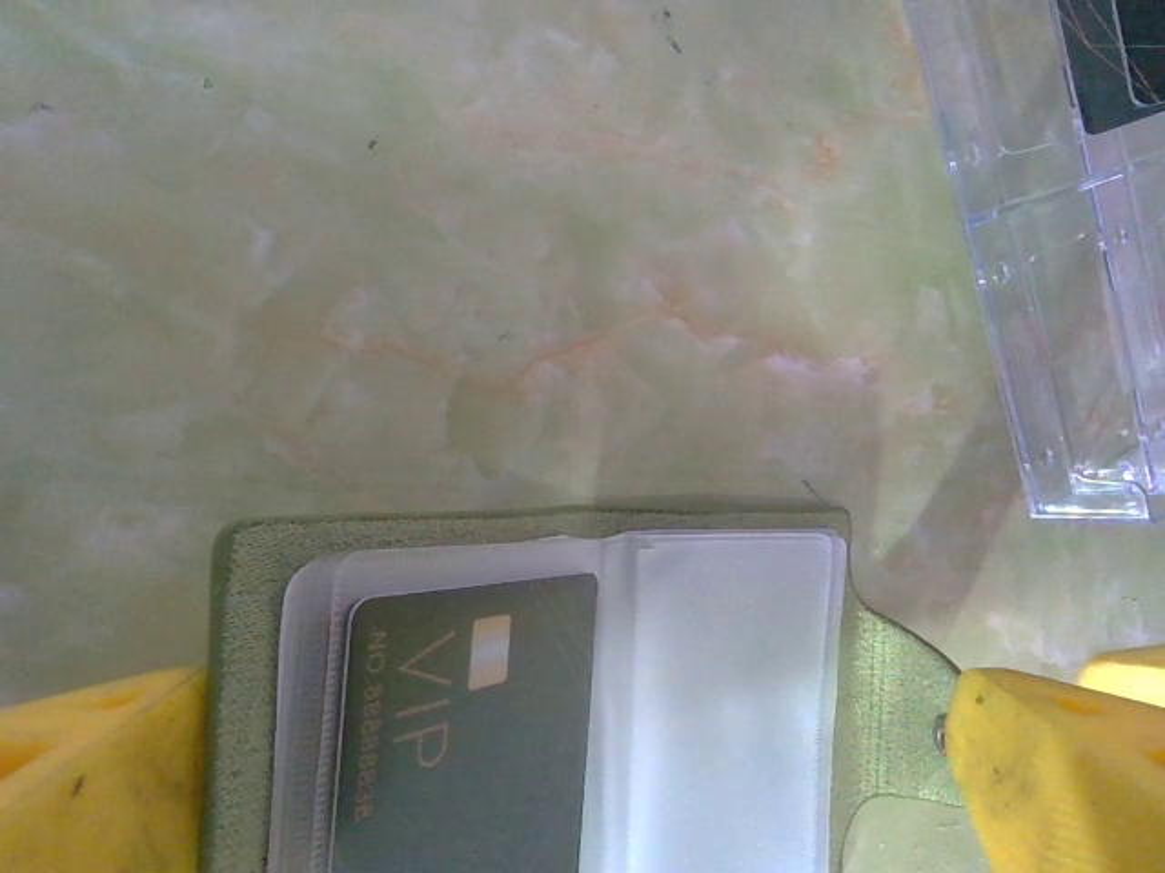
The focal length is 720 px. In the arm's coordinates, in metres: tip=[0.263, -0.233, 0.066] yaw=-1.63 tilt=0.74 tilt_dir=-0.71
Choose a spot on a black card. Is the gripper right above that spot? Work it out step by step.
Black card: pixel (472, 719)
Spot straight below the gripper: (506, 619)
Gap right in the picture ≈ -0.006 m
Gap up in the picture ≈ -0.015 m
Picture right, in the arm's axes = (cos(yaw), sin(yaw)) = (cos(-1.63), sin(-1.63)) = (-0.059, -0.998)
Picture up, in the arm's axes = (-sin(yaw), cos(yaw)) = (0.998, -0.059)
Move = gap right × picture right + gap up × picture up = -0.006 × (-0.059, -0.998) + (-0.015) × (0.998, -0.059) = (-0.015, 0.007) m
New position = tip + move = (0.263, -0.233) + (-0.015, 0.007) = (0.248, -0.226) m
Length of the move = √((-0.015)² + 0.007²) = 0.017 m
Lined up (within 0.02 m)? 0.017 < 0.02, so yes
